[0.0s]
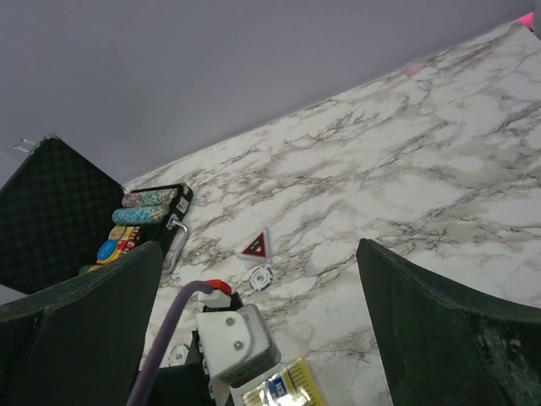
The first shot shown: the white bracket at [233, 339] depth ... 222 millimeters
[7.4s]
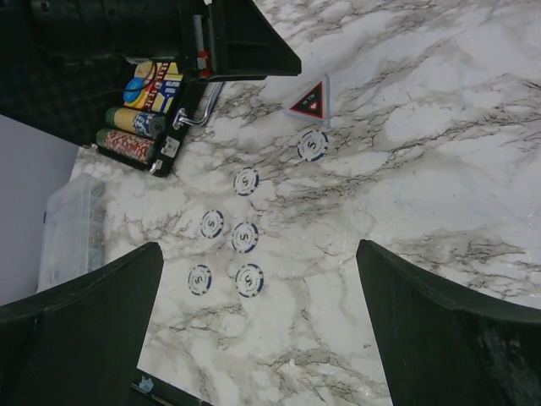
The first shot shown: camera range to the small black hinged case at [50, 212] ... 683 millimeters
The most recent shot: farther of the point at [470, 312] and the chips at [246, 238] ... The chips at [246, 238]
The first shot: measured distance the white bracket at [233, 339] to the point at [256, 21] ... 573 millimeters
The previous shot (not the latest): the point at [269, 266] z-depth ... 530 millimeters
